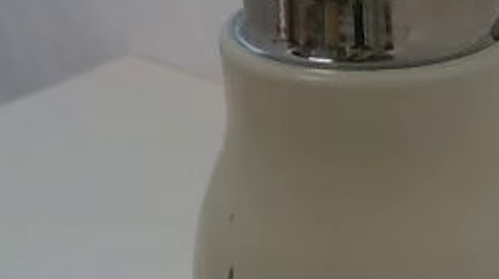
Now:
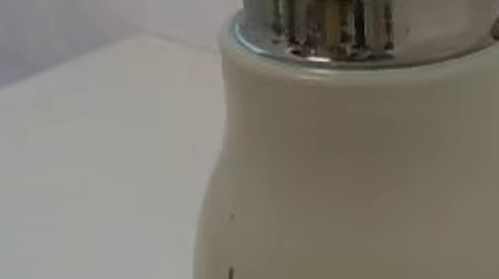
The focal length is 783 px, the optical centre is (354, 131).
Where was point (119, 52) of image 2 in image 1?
[110, 73]
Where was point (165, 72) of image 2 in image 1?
[155, 95]
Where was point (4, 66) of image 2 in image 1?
out of view
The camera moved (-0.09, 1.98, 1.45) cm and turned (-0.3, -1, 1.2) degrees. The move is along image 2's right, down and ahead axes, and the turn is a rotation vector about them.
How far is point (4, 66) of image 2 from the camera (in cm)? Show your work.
Match in image 1: out of view, so can't triangulate
Depth ≈ 91.9 cm
